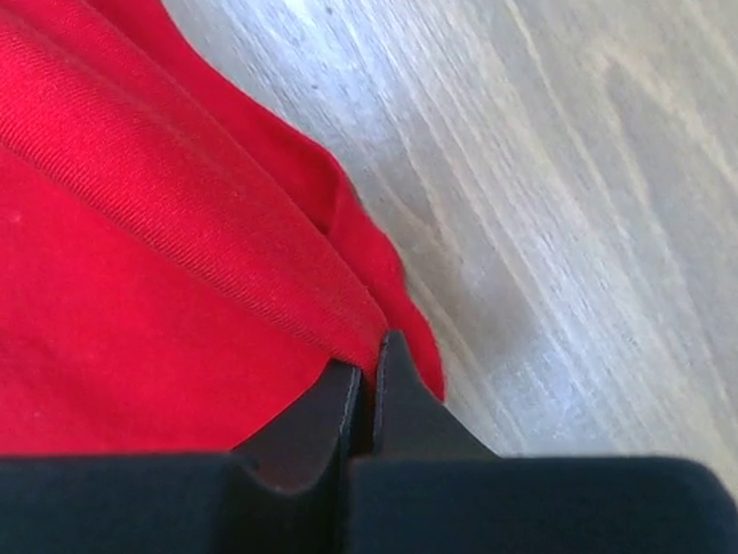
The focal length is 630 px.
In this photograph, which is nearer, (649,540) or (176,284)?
(649,540)

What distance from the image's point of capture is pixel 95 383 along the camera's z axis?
0.631ft

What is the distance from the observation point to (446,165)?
7.67 inches

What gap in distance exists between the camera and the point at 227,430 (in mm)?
192

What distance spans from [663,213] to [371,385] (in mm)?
125

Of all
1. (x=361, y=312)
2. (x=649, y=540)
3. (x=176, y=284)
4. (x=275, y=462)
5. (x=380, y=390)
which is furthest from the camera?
(x=176, y=284)

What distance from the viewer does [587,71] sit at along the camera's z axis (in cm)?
18.9

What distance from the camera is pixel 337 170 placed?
19.2 centimetres

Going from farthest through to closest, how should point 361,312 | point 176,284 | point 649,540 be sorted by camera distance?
point 176,284, point 361,312, point 649,540

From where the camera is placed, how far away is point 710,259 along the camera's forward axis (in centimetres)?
19.2

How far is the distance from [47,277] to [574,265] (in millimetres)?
160

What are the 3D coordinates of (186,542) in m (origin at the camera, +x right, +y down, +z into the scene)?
(-0.010, 0.014, 0.034)

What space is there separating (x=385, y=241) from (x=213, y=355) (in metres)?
0.062

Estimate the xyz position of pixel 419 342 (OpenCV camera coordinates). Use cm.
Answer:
(1.6, 2.0, 19.5)

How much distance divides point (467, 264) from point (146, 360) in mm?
101

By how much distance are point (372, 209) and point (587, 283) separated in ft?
0.235

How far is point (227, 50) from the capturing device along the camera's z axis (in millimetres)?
196

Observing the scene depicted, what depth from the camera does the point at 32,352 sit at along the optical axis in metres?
0.193

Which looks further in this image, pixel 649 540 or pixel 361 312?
pixel 361 312

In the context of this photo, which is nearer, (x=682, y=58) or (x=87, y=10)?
(x=87, y=10)

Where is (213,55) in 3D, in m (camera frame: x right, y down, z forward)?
(-0.049, -0.070, 0.197)

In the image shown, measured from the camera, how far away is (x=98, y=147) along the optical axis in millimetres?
123

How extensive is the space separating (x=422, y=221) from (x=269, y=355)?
2.45 inches
